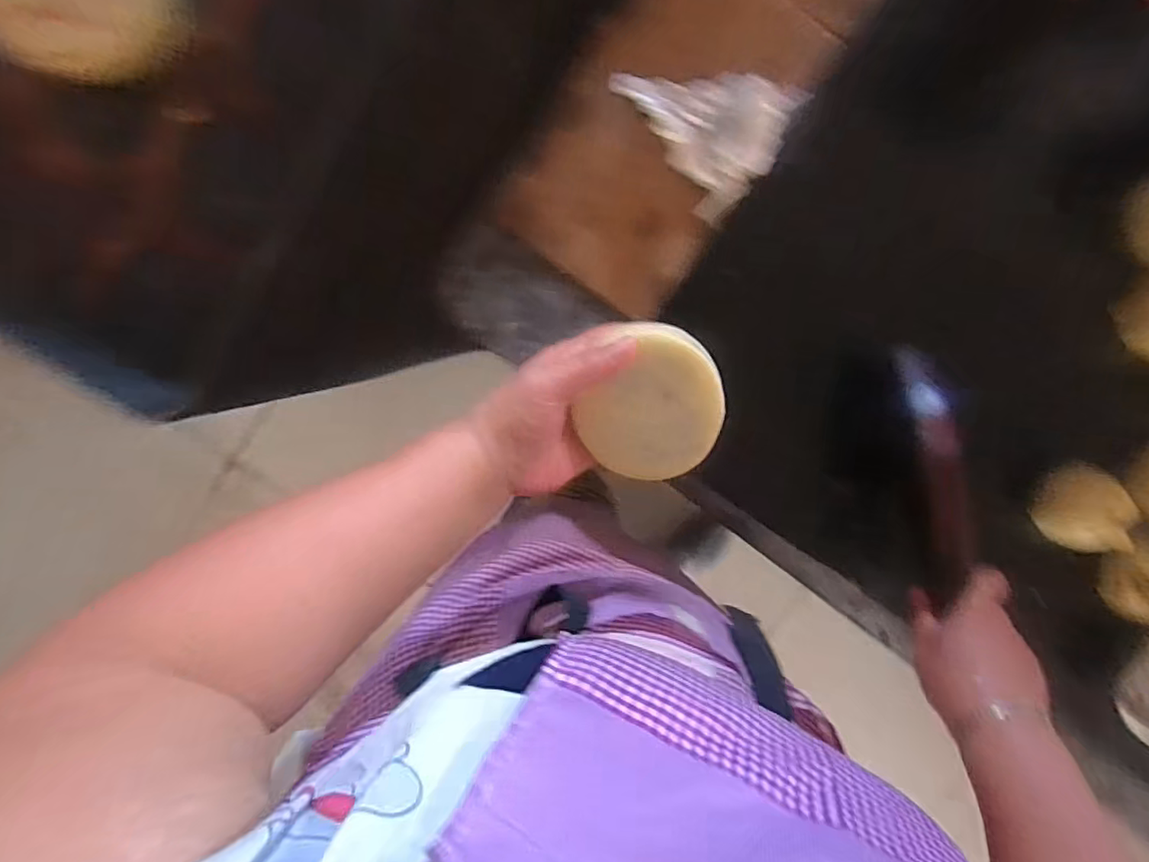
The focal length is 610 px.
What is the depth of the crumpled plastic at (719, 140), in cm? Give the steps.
Endpoints: (612, 93), (806, 94)
Actual size ≈ 16.9 cm
Size in pixels = √((806 − 612)² + (94 − 93)²) = 194 px
Distance from the camera = focal length × actual size / size in pixels = 610 × 16.9 / 194 = 53.1 cm
